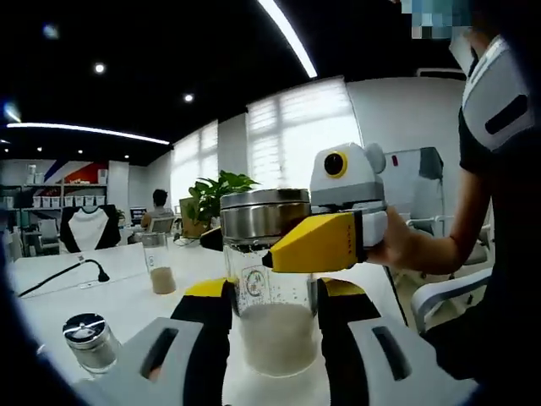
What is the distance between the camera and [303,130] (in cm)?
232.9

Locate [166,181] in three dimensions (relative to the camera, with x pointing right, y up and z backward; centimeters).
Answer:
(-266.5, 50.5, -373.3)

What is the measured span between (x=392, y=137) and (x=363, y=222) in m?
2.321

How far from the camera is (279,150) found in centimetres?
248.6

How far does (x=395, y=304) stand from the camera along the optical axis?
0.177 metres

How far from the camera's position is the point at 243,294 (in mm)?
84

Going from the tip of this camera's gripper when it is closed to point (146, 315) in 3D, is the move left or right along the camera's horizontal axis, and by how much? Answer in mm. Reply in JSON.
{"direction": "left", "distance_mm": 202}

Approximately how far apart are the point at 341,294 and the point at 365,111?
2471mm

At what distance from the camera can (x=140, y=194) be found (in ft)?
12.970

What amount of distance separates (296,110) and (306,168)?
908 millimetres

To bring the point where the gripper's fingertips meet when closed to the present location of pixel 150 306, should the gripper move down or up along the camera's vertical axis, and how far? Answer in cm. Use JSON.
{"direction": "down", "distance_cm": 13.0}

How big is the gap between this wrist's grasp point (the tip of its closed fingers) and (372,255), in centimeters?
11.7

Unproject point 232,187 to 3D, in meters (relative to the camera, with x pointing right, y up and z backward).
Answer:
(-0.221, 0.074, -0.867)

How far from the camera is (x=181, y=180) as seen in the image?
347.7 cm

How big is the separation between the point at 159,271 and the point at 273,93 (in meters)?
2.929

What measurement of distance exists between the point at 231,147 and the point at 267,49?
1692 mm

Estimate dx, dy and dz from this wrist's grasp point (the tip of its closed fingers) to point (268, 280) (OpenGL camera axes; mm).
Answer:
(-1, 13, 45)

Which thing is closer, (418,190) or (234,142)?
(418,190)

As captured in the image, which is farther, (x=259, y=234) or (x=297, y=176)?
(x=297, y=176)

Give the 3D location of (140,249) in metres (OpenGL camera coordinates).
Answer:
(-0.672, -0.232, -0.671)

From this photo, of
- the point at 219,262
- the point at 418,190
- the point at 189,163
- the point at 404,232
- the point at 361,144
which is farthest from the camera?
the point at 189,163

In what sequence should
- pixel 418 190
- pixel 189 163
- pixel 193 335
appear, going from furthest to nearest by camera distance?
1. pixel 189 163
2. pixel 418 190
3. pixel 193 335

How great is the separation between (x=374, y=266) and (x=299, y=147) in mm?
2226

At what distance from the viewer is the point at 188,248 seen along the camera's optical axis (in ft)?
2.337

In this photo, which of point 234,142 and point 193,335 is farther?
point 234,142

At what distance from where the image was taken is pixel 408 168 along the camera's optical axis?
62.05 inches

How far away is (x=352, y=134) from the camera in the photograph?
2043mm
